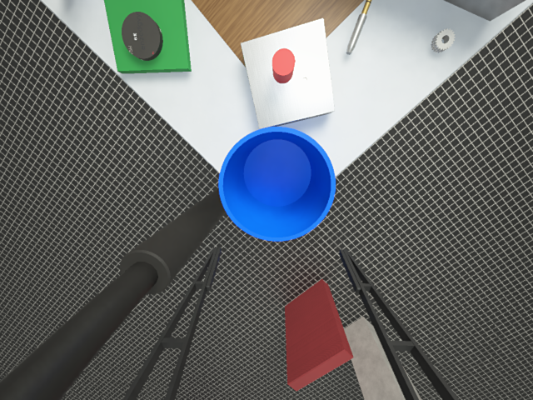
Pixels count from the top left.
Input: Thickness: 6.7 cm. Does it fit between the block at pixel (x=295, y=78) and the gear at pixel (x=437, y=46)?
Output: Yes
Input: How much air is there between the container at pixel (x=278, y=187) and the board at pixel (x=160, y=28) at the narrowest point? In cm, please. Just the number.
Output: 12.6
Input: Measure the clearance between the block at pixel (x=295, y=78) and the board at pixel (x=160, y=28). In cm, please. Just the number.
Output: 7.1
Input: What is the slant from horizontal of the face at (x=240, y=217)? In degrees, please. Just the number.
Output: 88
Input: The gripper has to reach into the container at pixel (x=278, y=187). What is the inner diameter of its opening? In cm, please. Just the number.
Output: 10.8
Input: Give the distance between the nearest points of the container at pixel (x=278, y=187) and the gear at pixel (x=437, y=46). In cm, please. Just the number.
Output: 18.9
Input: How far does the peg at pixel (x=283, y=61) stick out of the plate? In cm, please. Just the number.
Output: 3.1
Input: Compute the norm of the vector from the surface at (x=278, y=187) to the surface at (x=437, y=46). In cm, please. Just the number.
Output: 25.4
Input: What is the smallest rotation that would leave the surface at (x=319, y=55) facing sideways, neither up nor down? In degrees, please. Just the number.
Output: 90
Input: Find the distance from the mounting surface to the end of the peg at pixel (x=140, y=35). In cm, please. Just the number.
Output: 0.7
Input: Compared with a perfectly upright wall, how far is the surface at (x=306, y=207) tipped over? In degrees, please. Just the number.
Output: 3
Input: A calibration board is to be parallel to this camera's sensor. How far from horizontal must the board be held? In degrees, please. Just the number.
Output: 16
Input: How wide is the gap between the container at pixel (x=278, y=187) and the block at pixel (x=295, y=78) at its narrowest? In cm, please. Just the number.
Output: 1.0
